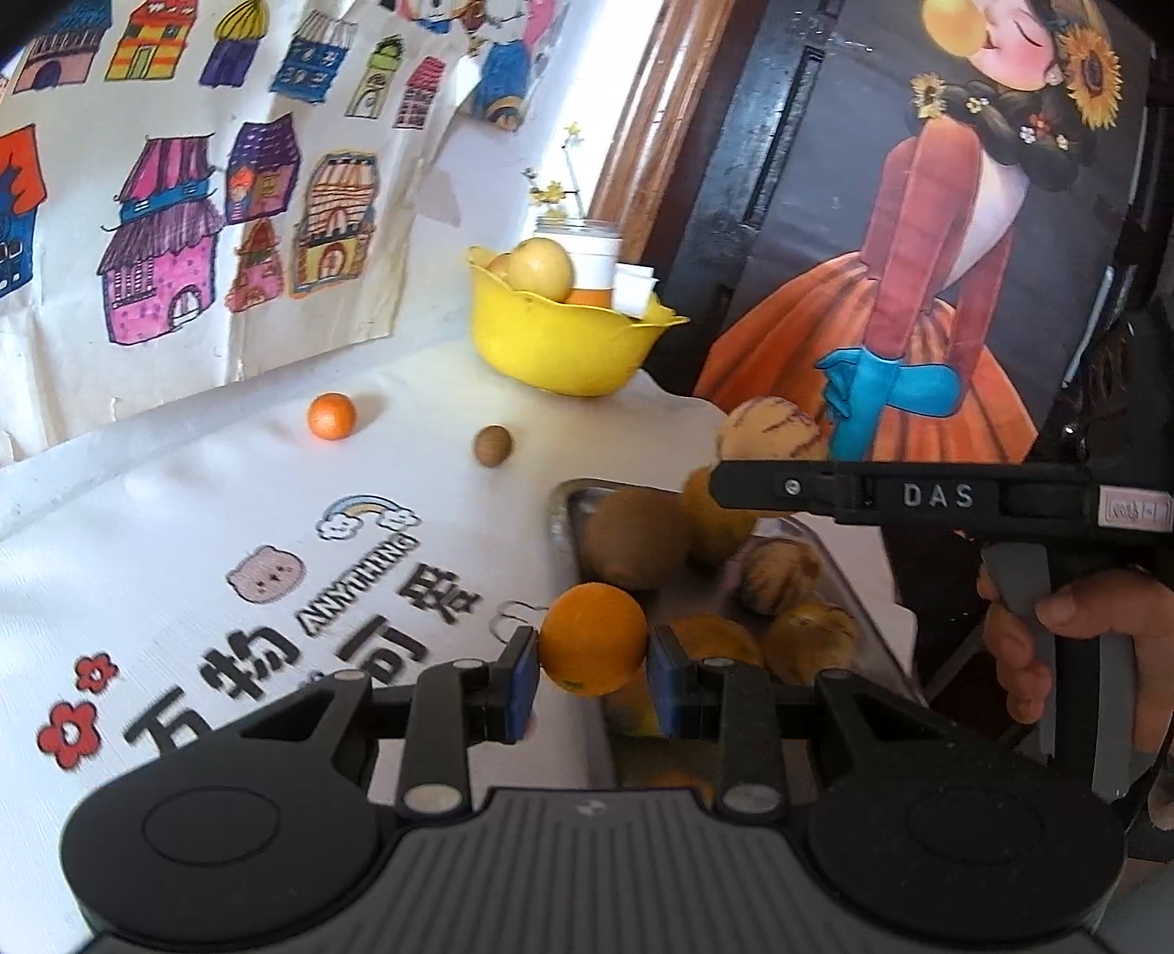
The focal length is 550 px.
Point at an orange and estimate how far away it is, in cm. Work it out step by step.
Location: (593, 641)
Opposite edges: (572, 693), (614, 588)
Size in pixels = √((614 - 572)² + (693 - 588)²) = 113 px
True size ≈ 3.1 cm
Distance = focal length · true size / size in pixels = 550 · 3.1 / 113 = 15.1 cm
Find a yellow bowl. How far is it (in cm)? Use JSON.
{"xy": [564, 349], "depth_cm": 44.4}
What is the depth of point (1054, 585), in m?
0.143
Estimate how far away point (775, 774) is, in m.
0.063
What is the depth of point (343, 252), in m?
0.329
